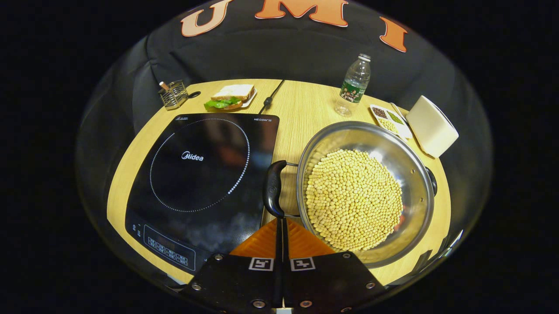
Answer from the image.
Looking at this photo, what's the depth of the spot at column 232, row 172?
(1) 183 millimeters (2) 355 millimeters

1

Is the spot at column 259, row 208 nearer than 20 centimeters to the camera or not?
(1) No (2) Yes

2

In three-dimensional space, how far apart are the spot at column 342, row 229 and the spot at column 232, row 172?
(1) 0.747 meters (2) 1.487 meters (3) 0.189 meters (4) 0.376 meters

3

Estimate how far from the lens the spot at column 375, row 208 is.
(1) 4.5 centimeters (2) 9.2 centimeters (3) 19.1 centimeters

3

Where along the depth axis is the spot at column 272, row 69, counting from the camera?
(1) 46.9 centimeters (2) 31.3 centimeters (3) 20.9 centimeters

1

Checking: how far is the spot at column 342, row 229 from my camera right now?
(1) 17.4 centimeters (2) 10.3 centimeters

1

